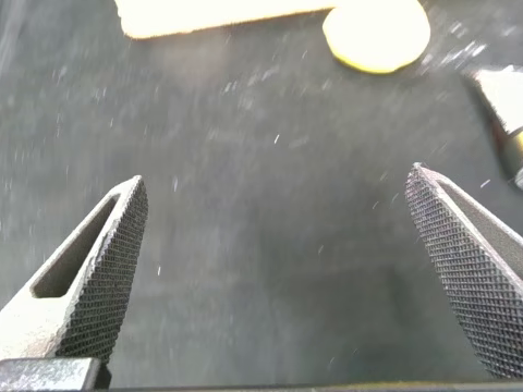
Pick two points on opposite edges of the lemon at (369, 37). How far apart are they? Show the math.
Physical size ≈ 9.1 cm
Endpoints: (325, 37), (429, 37)
Size in the image = 429 - 325 = 104 px
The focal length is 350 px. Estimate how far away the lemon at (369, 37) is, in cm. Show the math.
Depth = focal length * physical size / size in the image = 350 * 9.1 / 104 = 30.6 cm
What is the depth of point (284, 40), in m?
0.372
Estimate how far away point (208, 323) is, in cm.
25.3
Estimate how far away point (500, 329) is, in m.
0.080
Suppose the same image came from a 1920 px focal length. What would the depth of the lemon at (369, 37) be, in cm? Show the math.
Depth = focal length * physical size / size in the image = 1920 * 9.1 / 104 = 168.0 cm
